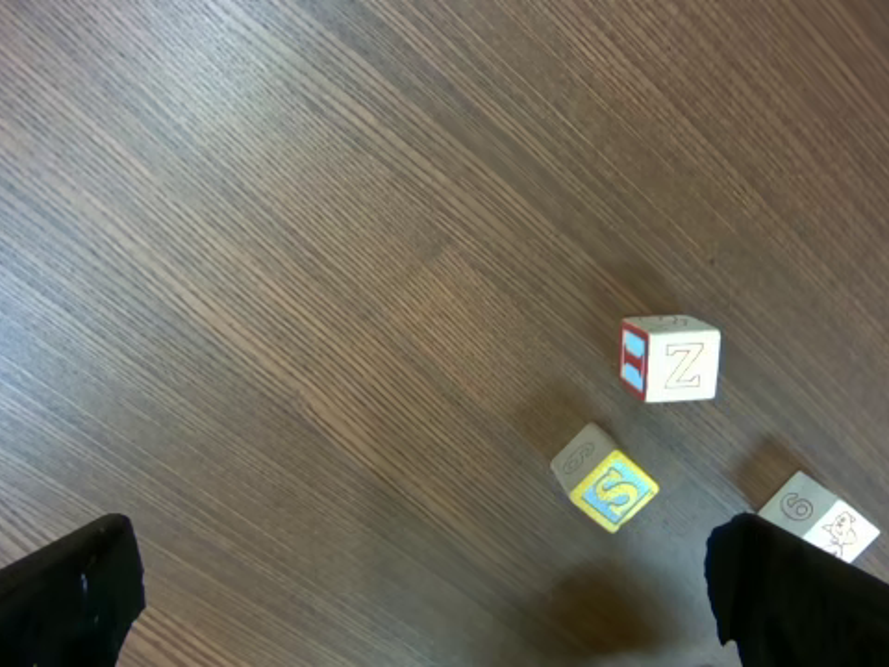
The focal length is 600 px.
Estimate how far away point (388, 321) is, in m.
0.260
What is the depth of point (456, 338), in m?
0.265
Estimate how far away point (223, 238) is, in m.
0.246
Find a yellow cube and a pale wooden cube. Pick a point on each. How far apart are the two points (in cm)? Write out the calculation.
Yellow cube: pixel (608, 484), depth ~ 25.4 cm
Pale wooden cube: pixel (669, 358), depth ~ 24.4 cm
Offset across the image ~ 5.8 cm
Depth offset = 25.4 - 24.4 = 1.0 cm
Distance = sqrt(offset across the image**2 + depth offset**2) = sqrt(5.8**2 + 1.0**2) = 5.9 cm
